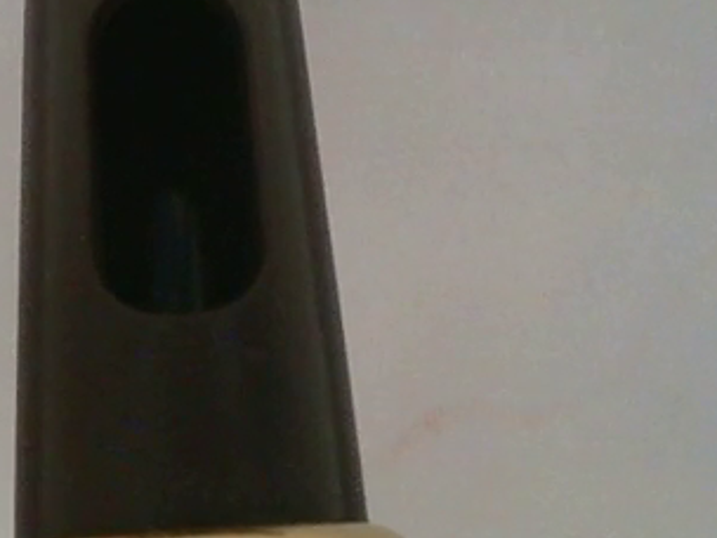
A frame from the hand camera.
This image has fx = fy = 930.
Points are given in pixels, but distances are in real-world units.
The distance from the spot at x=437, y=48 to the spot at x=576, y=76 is 1 in.
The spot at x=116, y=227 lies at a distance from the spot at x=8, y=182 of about 4 in.
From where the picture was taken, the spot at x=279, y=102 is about 3 in away.
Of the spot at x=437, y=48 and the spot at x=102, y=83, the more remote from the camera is the spot at x=437, y=48.
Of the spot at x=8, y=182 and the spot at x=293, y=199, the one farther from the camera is the spot at x=8, y=182.
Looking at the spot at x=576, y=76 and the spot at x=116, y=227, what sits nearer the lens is the spot at x=116, y=227.
